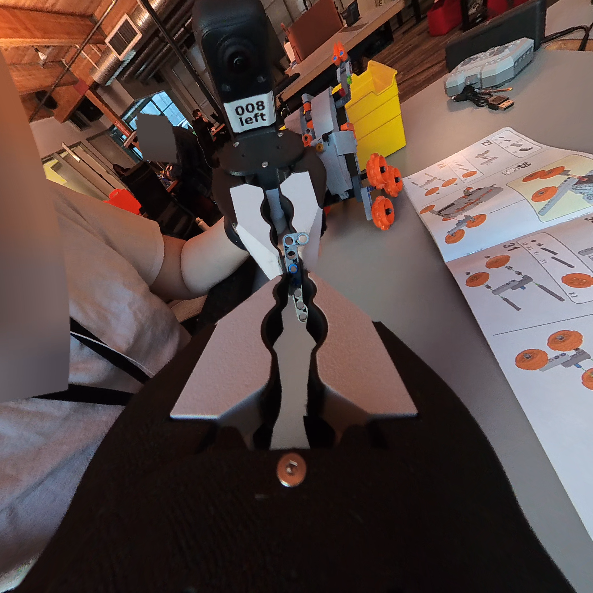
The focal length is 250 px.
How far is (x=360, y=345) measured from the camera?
0.279 ft

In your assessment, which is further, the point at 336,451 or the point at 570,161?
the point at 570,161

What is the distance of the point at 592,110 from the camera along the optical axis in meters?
0.247

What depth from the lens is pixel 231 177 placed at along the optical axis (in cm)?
20.3

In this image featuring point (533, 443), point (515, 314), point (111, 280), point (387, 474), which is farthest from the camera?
point (111, 280)

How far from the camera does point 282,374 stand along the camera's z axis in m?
0.255

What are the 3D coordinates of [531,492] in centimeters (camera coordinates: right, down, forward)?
(11.6, 9.7, 12.3)

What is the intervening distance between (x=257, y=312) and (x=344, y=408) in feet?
0.167

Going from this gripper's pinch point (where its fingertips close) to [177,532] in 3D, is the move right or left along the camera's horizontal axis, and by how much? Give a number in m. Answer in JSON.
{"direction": "left", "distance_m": 0.019}

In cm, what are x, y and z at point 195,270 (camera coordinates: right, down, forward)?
(-17.1, -4.4, 42.3)

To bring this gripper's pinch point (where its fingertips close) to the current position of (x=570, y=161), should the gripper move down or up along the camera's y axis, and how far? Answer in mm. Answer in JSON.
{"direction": "up", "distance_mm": 99}

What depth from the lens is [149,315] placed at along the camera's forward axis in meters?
0.347

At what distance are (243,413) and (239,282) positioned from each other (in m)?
0.339

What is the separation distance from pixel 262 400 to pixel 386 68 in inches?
19.46

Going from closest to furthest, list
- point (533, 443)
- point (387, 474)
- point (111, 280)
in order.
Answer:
point (387, 474)
point (533, 443)
point (111, 280)

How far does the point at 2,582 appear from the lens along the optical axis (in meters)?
0.214

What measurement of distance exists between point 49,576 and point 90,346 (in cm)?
28.7

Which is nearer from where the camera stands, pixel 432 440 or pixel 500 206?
pixel 432 440

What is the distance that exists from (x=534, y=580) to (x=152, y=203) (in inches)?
107.48

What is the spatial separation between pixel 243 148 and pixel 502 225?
0.755ft

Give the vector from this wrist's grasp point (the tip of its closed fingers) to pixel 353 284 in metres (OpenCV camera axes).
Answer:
(0.066, -0.001, 0.127)

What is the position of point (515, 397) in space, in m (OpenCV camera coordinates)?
(0.130, 0.060, 0.147)

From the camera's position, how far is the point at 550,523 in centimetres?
11.5

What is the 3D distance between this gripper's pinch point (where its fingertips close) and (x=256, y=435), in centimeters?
15.8

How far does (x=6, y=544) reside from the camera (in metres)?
0.205

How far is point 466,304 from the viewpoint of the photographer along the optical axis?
19.7 centimetres

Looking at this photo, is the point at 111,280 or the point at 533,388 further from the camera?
the point at 111,280
